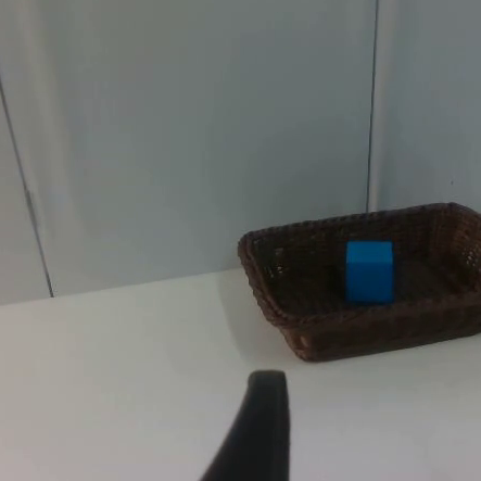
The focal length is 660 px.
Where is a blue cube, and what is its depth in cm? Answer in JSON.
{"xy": [369, 270], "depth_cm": 70.5}
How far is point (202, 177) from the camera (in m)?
0.76
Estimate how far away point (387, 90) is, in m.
0.76
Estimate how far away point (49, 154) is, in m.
0.71
